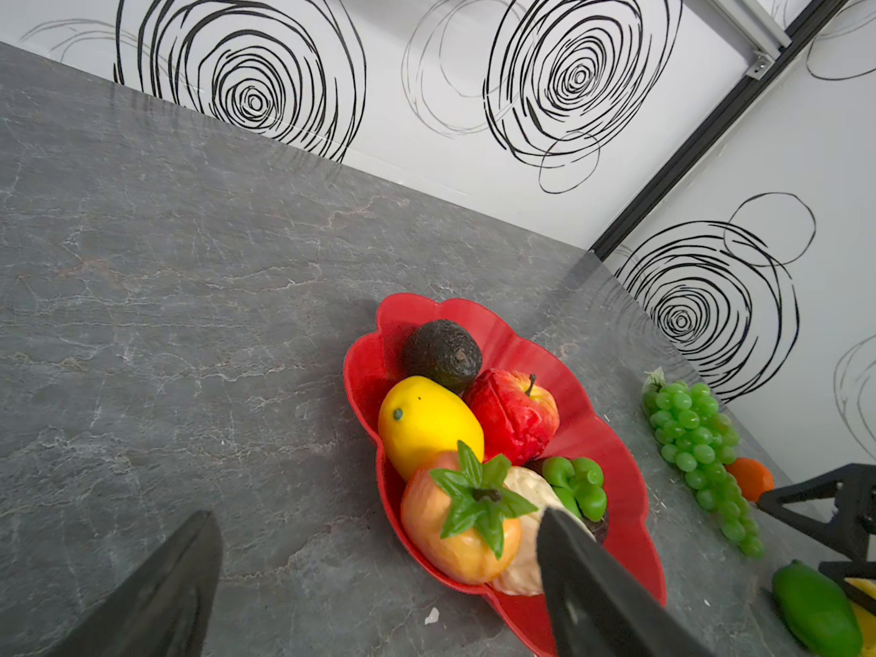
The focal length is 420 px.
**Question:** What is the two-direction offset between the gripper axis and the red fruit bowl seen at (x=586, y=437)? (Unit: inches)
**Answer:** Right 7.1 in, down 7.1 in

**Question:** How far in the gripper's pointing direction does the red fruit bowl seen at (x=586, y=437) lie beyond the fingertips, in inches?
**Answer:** 8.1 in

